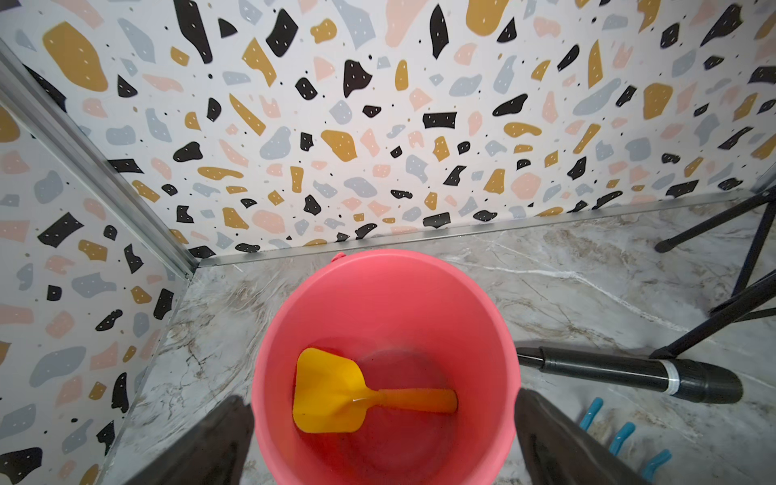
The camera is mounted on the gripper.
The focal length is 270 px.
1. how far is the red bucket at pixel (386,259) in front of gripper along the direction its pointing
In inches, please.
Roughly 7.5in.
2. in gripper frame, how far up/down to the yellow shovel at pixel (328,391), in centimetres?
You'd move 15.5cm down.
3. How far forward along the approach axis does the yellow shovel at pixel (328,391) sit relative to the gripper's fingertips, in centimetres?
Estimated 12.6cm.
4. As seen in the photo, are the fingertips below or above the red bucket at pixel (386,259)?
In the photo, the fingertips are below the red bucket at pixel (386,259).
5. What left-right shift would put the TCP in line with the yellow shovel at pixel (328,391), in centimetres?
About 5.6cm left, I think.
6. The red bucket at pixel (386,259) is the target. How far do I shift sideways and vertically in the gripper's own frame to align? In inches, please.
Move 0.1in right and 1.9in down.
